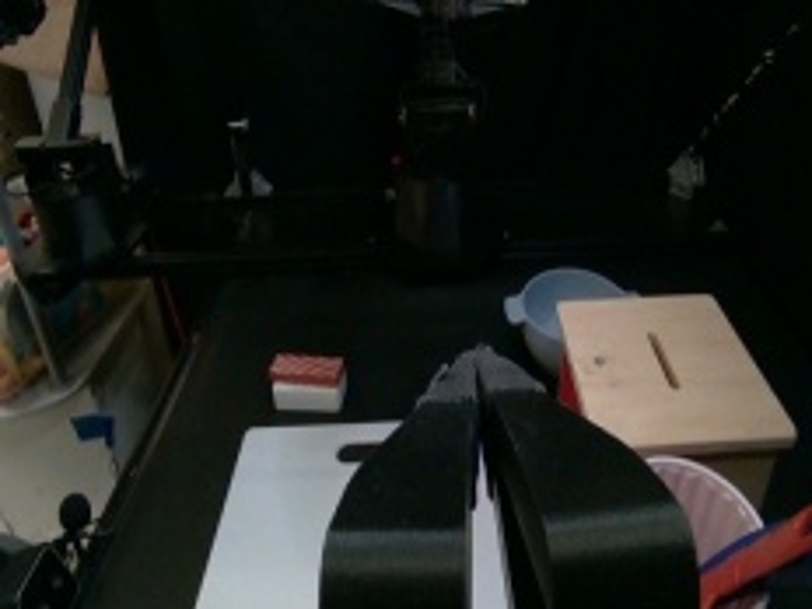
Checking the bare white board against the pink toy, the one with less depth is the bare white board.
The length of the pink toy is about 8 centimeters.
